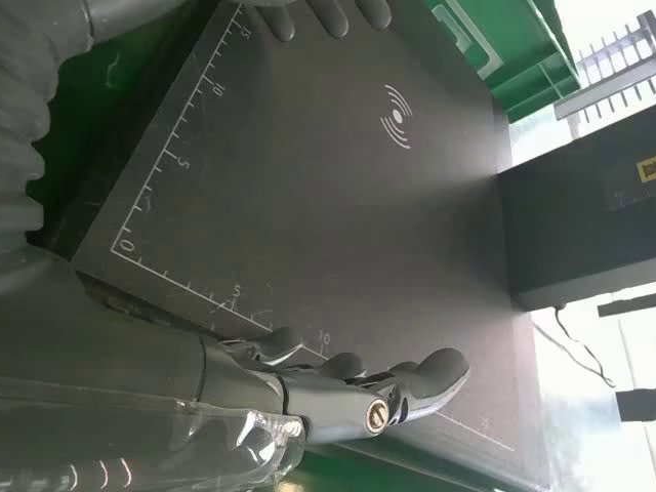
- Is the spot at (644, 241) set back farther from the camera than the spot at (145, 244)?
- yes
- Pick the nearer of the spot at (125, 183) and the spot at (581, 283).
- the spot at (125, 183)
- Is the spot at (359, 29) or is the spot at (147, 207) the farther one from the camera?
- the spot at (359, 29)
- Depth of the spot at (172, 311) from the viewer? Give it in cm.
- 17.3cm
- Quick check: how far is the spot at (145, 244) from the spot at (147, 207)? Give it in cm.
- 1.6cm
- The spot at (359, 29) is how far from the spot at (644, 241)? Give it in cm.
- 28.1cm
